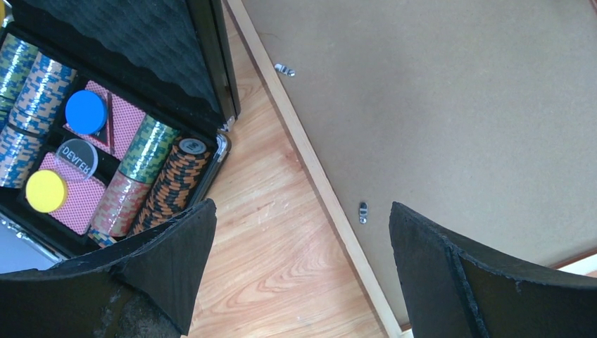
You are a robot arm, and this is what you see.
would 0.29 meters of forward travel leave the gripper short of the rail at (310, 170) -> no
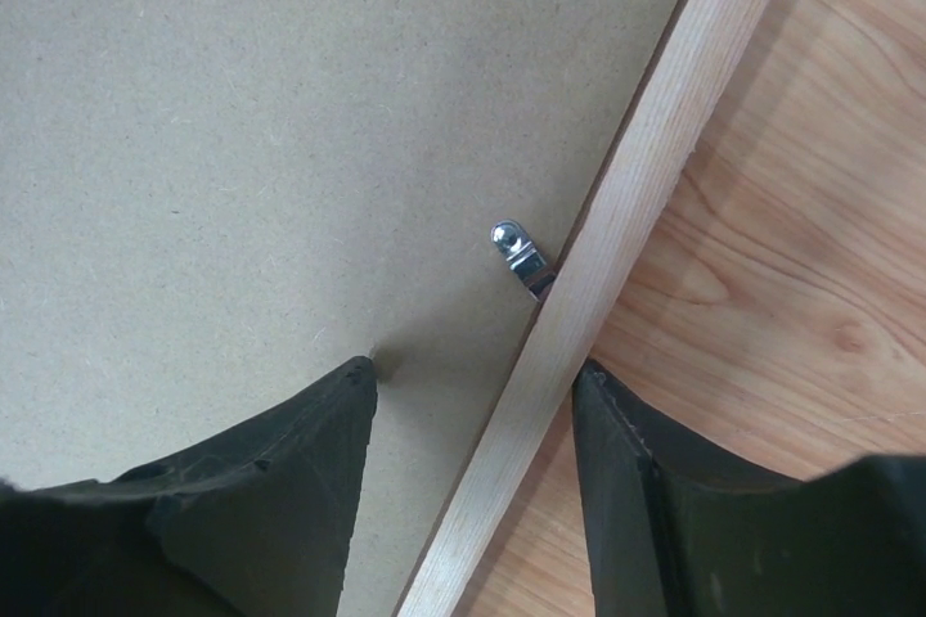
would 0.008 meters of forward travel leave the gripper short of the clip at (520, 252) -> yes
